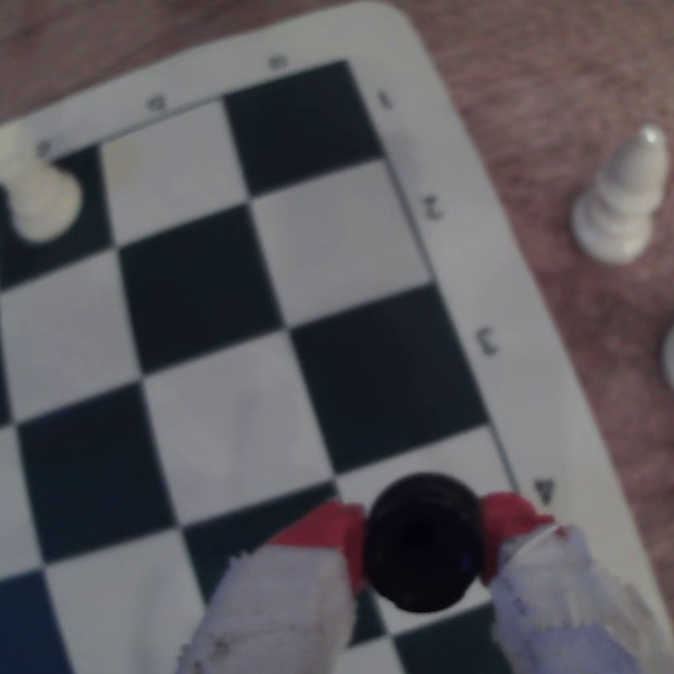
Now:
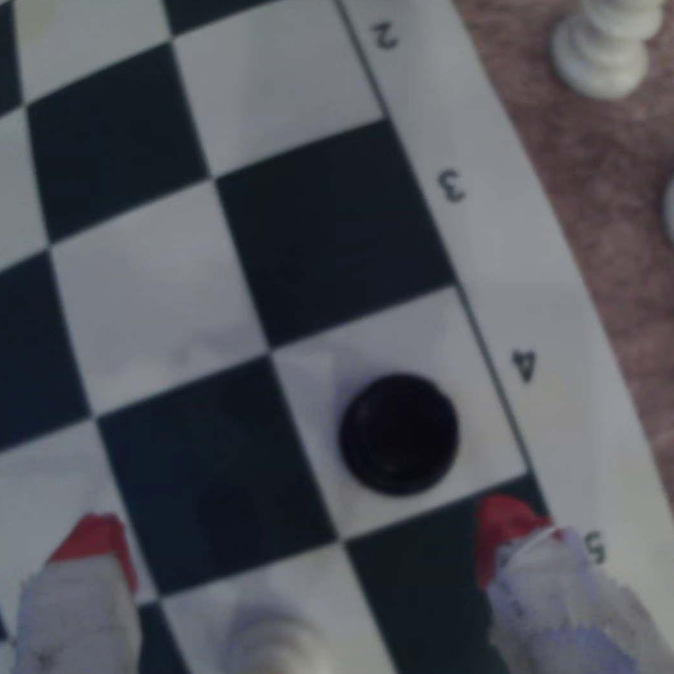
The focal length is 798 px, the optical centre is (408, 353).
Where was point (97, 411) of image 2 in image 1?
[182, 522]
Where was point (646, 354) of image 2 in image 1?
[646, 480]
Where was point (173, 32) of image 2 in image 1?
[251, 194]
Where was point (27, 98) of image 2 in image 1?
[119, 241]
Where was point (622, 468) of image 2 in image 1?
[625, 573]
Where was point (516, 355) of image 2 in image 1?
[537, 483]
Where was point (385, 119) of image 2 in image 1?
[432, 283]
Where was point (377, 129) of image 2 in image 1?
[426, 292]
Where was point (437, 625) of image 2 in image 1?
out of view
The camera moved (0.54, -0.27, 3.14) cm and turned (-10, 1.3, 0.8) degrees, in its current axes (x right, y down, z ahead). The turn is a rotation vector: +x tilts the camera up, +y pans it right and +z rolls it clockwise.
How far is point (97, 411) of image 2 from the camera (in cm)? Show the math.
In image 1: (182, 522)
Lens distortion: too large to triangulate
Estimated depth: about 14.1 cm
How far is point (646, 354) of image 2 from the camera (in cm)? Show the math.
In image 1: (646, 480)
Lens distortion: too large to triangulate
Estimated depth: about 14.8 cm
